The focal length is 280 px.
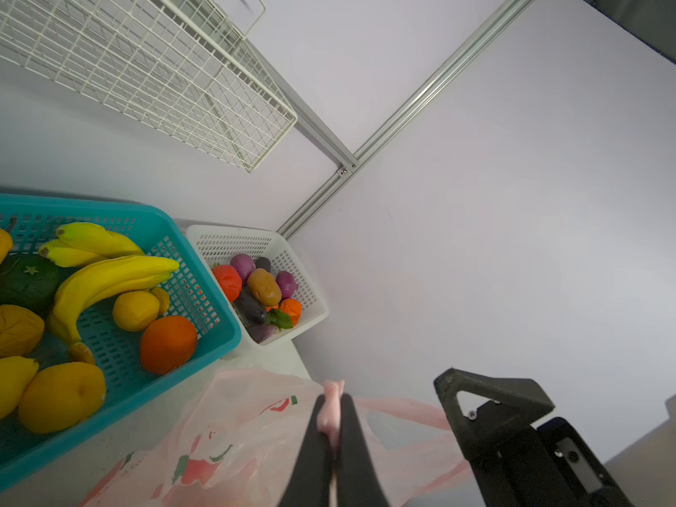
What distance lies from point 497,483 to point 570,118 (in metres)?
0.677

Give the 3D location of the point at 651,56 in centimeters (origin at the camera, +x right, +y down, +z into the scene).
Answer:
(59.1, -34.6, 53.6)

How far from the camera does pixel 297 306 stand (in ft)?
2.378

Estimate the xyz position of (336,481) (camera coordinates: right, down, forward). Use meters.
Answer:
(-0.001, 0.053, 0.072)

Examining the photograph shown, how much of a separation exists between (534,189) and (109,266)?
0.769 metres

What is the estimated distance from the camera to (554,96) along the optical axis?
23.50 inches

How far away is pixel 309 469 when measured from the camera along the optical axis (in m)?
0.065

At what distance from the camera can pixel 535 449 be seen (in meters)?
0.187

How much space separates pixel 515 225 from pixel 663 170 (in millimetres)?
247

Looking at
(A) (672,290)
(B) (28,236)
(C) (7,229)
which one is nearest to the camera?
(C) (7,229)

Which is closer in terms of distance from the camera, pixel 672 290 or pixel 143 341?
pixel 143 341

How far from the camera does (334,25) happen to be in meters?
0.437

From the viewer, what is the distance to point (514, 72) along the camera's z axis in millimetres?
631

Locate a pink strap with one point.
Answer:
(403, 410)

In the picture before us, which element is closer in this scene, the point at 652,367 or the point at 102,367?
the point at 102,367

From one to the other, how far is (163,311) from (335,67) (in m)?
0.481

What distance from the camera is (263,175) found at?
61.7 cm

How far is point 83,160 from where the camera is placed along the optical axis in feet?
1.269
